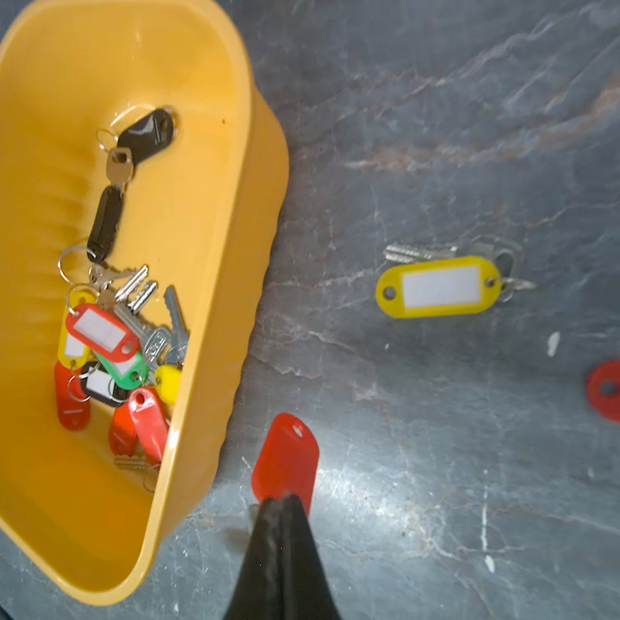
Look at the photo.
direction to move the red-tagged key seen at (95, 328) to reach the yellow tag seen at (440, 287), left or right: right
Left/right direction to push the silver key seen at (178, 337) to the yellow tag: right.
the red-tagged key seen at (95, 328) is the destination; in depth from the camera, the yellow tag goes farther
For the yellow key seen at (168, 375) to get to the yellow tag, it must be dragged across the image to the right.
